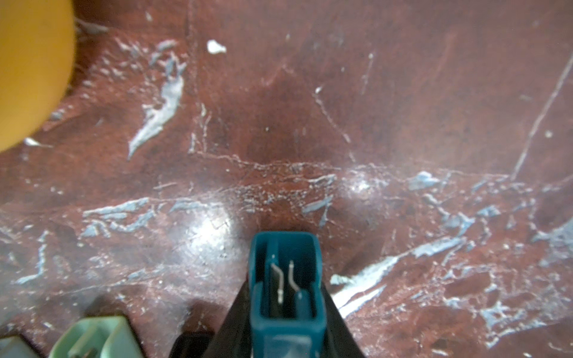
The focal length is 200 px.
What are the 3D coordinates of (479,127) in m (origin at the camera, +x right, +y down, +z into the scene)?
(0.070, -0.016, 0.071)

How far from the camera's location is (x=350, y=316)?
104 millimetres

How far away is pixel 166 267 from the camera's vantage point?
3.63 inches

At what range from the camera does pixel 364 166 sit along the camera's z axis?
7.6 centimetres

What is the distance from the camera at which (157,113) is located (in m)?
0.069

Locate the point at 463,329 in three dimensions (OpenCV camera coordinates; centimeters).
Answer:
(9.7, 7.7, 10.7)

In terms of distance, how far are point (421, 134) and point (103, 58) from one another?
0.108m

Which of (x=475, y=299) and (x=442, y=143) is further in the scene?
(x=475, y=299)

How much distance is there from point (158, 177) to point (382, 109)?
0.085m

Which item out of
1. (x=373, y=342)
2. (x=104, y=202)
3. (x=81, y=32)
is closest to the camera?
(x=81, y=32)

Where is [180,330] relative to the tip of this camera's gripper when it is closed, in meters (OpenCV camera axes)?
(-0.054, 0.026, 0.012)

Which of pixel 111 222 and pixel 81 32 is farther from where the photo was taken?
pixel 111 222

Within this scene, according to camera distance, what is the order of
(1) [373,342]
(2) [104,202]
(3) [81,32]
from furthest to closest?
(1) [373,342], (2) [104,202], (3) [81,32]

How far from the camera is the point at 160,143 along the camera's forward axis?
0.073 metres

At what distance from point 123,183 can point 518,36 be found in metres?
0.142

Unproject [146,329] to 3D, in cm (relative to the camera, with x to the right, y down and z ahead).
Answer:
(-7.2, 7.6, 10.6)

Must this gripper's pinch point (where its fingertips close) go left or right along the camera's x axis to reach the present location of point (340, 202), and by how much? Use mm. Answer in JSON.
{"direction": "right", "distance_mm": 23}

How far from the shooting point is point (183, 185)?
7.9 cm

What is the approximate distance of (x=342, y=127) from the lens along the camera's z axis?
0.071 metres

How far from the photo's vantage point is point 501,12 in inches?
2.36

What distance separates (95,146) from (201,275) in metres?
0.065

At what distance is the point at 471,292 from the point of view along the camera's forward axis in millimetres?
98

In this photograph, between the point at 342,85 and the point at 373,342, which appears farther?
the point at 373,342

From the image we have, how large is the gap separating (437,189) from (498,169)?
0.075 ft

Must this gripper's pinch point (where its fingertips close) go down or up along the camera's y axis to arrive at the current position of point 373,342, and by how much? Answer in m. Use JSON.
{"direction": "down", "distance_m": 0.035}

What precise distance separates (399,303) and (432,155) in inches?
2.82

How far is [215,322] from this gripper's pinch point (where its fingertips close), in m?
0.041
